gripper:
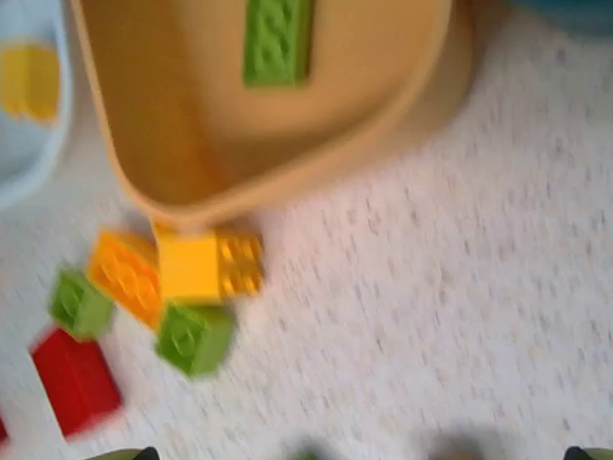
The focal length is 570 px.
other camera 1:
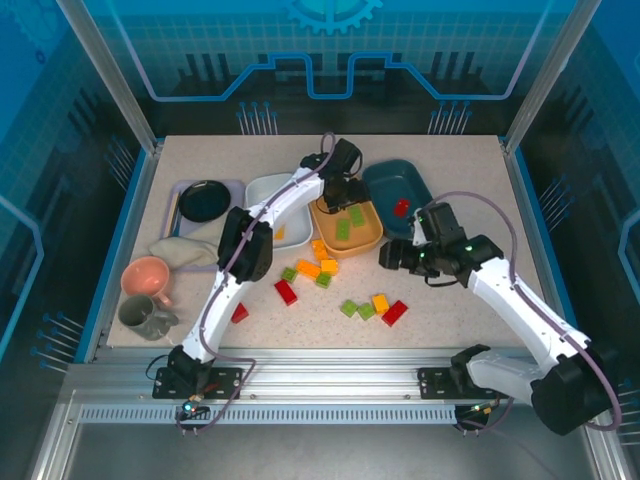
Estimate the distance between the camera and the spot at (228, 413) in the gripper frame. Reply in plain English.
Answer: The depth at the spot at (228, 413) in the gripper frame is 11.8 inches.
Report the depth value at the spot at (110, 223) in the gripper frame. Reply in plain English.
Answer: The distance from the camera to the spot at (110, 223) in the gripper frame is 14.0 inches.
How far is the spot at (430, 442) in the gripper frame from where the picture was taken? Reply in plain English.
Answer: The spot at (430, 442) in the gripper frame has a depth from the camera of 9.3 inches.
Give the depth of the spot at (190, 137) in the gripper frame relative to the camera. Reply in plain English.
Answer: From where the picture was taken, the spot at (190, 137) in the gripper frame is about 12.0 inches away.
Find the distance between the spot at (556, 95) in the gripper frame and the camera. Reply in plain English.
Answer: Seen from the camera, the spot at (556, 95) in the gripper frame lies at a depth of 8.5 inches.
